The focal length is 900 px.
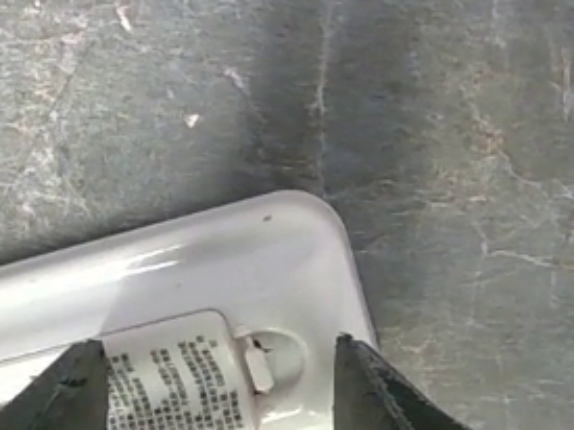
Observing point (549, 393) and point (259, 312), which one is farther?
point (549, 393)

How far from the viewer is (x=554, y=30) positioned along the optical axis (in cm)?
15.8

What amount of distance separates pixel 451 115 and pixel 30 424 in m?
0.094

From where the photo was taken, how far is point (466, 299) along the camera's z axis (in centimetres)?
17.3

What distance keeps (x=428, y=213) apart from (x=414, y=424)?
0.227ft

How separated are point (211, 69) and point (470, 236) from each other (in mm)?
56

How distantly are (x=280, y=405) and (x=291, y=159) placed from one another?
0.147 feet

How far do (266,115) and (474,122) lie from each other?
37 millimetres

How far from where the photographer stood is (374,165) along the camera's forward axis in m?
0.166

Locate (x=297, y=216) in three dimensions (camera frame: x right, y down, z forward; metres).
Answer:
(0.002, 0.000, 0.159)

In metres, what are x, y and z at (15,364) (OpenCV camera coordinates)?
(-0.050, 0.027, 0.161)

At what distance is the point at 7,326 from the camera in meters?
0.160

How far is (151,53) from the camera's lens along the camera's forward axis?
0.161 m

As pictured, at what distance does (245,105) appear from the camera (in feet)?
0.535

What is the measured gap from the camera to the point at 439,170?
0.544 ft

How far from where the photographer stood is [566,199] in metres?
0.167

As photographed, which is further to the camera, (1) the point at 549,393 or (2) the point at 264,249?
(1) the point at 549,393

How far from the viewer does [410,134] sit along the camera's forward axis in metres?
0.164

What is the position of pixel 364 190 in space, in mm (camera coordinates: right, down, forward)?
(14, -4, 167)

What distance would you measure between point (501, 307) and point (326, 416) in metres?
0.039
